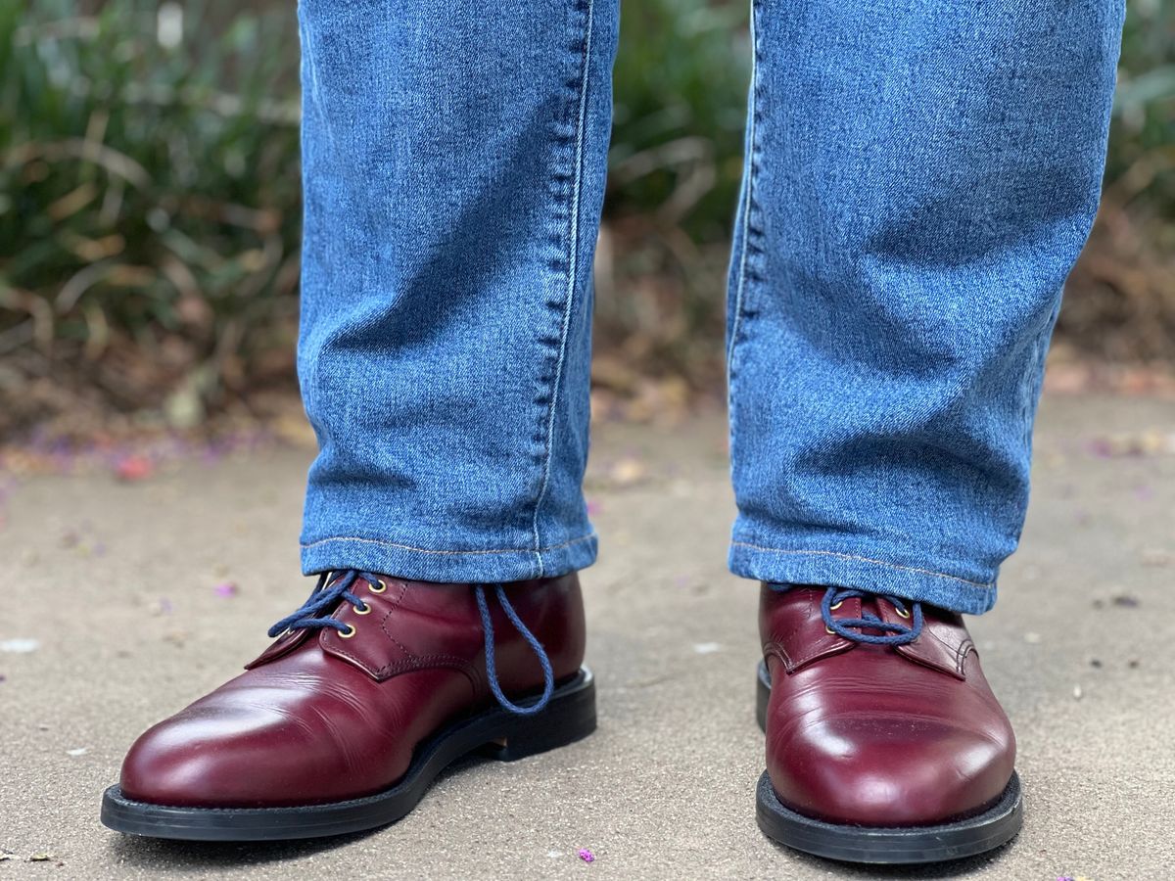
Input: What distance separates the boot heel at <551, 722> from the camera? Reply in plain English.
Output: Approximately 92.2 centimetres.
Input: Any idea how far the boot heel at <551, 722> is from the black rubber outsole at <381, 805>? Reply in plain English.
Output: Approximately 12.0 centimetres.
Input: Let me know the depth of the jean leg cuff at <447, 560>. Reply in plain English.
Output: Close to 87.4 centimetres.
Input: Find the depth of the black rubber outsole at <381, 805>. Reply in plain English.
Output: The depth is 82.8 centimetres.
Input: Judge whether the burgundy leather boot at <363, 709> lies more than 49 centimetres away from the camera.
Output: yes
Input: Measure the straight-line distance from the surface at <329, 470> to the jean leg cuff at <447, 560>. Reply in plain English.
Output: 6.9 centimetres
Input: Estimate the true distance between the surface at <929, 411> and the surface at <496, 236>. Reply in plain English.
Output: It comes to 20.8 centimetres.
